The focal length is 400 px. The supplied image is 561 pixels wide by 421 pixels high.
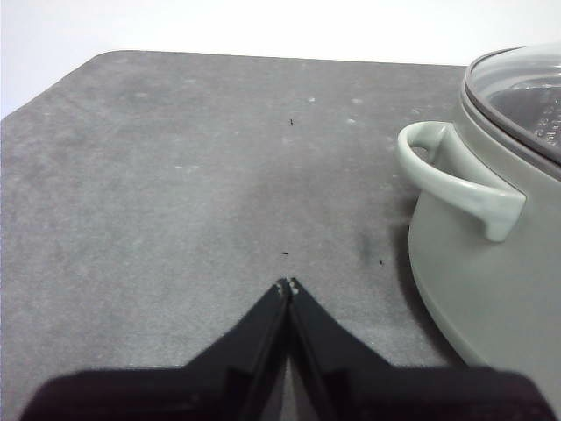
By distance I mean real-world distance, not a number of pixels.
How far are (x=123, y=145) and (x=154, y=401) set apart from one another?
424 millimetres

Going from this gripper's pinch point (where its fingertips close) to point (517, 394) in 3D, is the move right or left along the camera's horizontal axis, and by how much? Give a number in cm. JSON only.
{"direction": "right", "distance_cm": 3.0}

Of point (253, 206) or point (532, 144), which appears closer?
point (532, 144)

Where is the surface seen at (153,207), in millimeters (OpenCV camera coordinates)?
(-115, -3, 345)

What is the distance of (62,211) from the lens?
0.336 metres

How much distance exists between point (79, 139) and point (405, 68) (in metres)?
0.520

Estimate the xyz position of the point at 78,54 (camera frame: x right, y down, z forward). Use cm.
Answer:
(-38.0, -28.5, 72.9)

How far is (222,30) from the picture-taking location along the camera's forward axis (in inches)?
27.50

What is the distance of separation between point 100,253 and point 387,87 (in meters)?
0.479

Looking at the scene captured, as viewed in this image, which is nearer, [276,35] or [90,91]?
[90,91]

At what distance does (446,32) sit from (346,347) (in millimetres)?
735

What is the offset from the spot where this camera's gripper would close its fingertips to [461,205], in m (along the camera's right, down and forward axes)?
(0.078, -0.029, 0.046)

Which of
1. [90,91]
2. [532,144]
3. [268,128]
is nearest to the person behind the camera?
[532,144]

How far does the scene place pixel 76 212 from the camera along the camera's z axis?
1.099ft

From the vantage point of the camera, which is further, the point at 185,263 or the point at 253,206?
the point at 253,206

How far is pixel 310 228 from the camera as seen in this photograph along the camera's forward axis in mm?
329

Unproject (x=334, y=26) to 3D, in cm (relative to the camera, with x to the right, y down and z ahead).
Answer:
(8.1, -31.7, 68.8)

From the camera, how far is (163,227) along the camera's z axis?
323mm

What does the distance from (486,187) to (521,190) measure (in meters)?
0.014

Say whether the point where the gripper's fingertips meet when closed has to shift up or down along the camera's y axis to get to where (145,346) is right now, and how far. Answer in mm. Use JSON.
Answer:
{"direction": "down", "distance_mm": 53}

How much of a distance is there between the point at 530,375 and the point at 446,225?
8.0cm

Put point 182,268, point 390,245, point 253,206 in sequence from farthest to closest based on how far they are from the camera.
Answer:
point 253,206 > point 390,245 > point 182,268

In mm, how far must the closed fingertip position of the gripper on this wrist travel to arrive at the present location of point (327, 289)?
148

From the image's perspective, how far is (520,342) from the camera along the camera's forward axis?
0.600ft

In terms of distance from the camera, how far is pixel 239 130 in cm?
47.4

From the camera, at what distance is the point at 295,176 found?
39.4 centimetres

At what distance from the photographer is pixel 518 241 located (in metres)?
0.173
